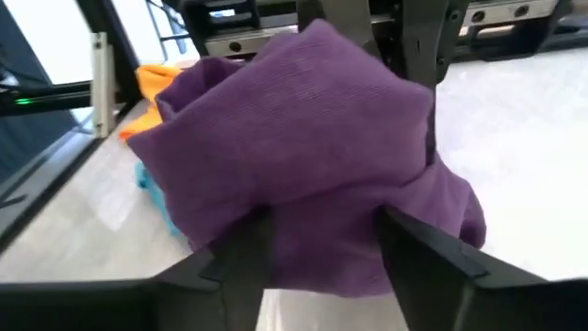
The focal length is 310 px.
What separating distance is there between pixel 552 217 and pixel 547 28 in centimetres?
14.2

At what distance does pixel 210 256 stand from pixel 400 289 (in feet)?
0.18

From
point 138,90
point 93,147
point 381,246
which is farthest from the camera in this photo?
point 138,90

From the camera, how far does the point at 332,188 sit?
0.10 m

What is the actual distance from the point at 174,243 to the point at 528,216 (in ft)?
0.89

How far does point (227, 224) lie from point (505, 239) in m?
0.21

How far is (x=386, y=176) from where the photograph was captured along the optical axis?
0.10 metres

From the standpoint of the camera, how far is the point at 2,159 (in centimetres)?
156.5

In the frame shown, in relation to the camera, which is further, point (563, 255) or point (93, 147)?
point (93, 147)

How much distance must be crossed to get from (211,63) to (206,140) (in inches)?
1.49

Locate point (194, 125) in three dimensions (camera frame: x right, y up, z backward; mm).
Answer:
(-27, 11, -85)

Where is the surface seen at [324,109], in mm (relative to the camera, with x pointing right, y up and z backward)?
(9, 16, -85)

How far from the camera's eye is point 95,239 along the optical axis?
0.848ft

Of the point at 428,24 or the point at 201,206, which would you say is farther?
the point at 428,24

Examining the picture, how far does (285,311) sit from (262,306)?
0.052 ft

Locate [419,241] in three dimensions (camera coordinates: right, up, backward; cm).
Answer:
(3.1, -1.9, -7.5)

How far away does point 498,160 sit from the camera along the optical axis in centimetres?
27.8

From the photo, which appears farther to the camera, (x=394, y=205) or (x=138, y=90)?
(x=138, y=90)

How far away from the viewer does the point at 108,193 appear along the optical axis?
0.31 meters

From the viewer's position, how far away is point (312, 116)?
0.09m

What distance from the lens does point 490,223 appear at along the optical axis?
0.735ft

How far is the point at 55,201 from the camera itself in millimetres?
309

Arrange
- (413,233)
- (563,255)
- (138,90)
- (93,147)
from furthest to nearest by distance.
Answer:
(138,90)
(93,147)
(563,255)
(413,233)
